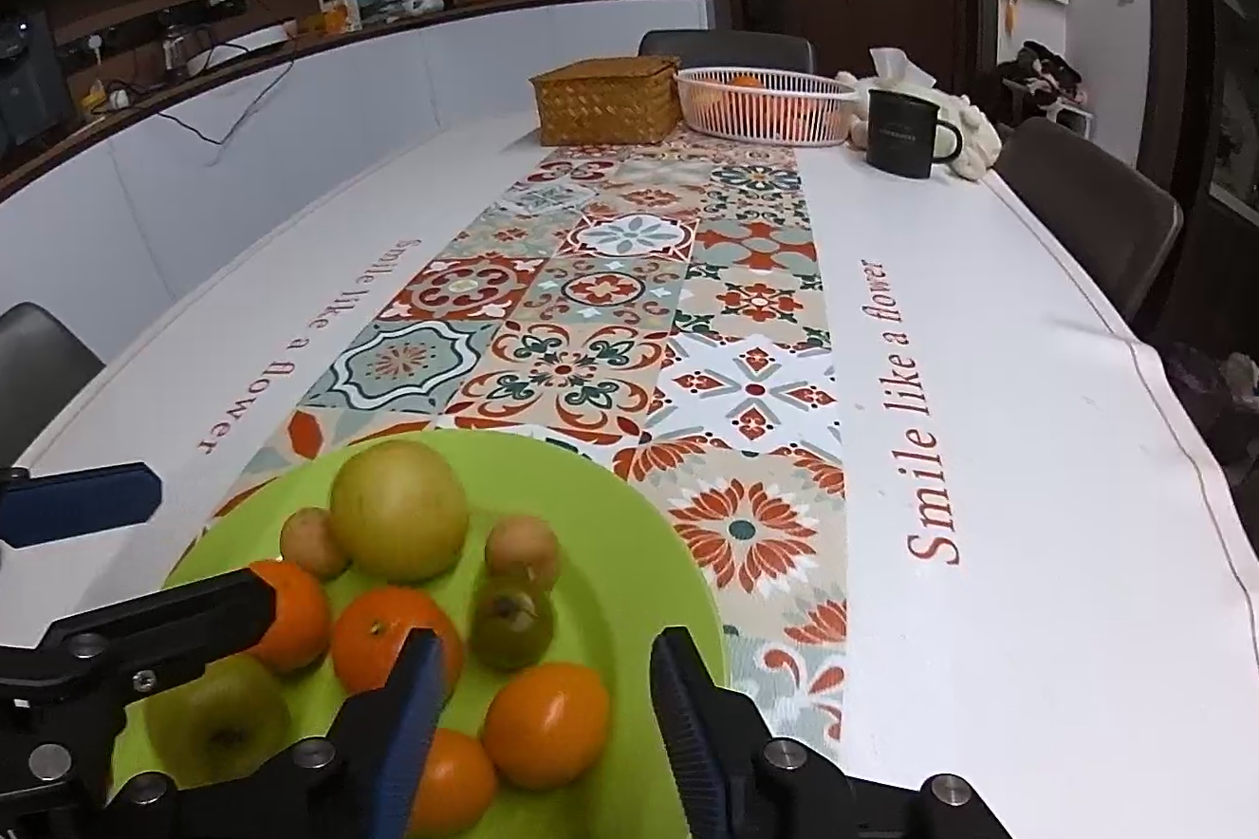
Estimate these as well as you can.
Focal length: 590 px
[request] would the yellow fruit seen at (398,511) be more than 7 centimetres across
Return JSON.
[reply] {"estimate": false}
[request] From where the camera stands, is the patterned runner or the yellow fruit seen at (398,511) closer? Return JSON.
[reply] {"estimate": "yellow fruit"}
